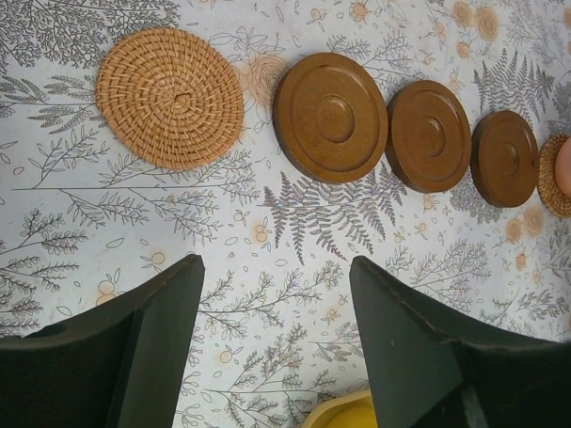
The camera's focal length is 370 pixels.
Operator: Does point <547, 294> or the tan woven coaster seen at <169, 97> sit farther from the camera?
Robot: Point <547, 294>
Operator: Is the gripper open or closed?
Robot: The gripper is open, with a clear gap between its two dark fingers.
Operator: What is the depth value of point <18, 292>, in centimetres?
Robot: ~21.5 cm
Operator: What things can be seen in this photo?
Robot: There are two woven mats, three round brown wooden coasters, a pinkish object on one of the mats, part of a yellow object, a plant-patterned surface and two dark gripper fingers.
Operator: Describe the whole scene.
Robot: The camera looks down on a white surface printed with leaves, ferns and small flowers. A tan woven mat, three round brown coasters and another woven mat with a pinkish object on it form a row across the top. Two dark gripper fingers reach in from the bottom, where part of something yellow also shows.
Operator: What is the depth value of the flowered cloth seen at <263, 220>, in centimetres?
Robot: ~28.6 cm
Operator: How far away from the viewer does point <427, 142> sit, in centimetres?
Robot: ~35.4 cm
